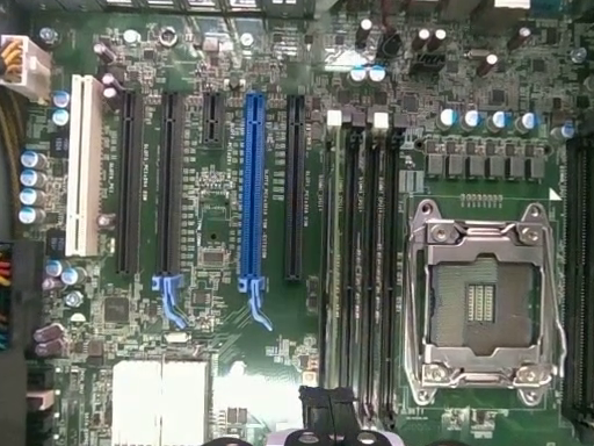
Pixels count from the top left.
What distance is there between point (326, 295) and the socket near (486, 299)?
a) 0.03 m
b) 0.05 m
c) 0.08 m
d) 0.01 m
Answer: c) 0.08 m
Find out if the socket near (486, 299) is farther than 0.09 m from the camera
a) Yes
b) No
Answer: a) Yes
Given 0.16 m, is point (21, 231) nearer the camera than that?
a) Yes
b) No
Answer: b) No
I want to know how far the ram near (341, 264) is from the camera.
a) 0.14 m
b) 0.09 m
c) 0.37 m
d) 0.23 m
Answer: d) 0.23 m
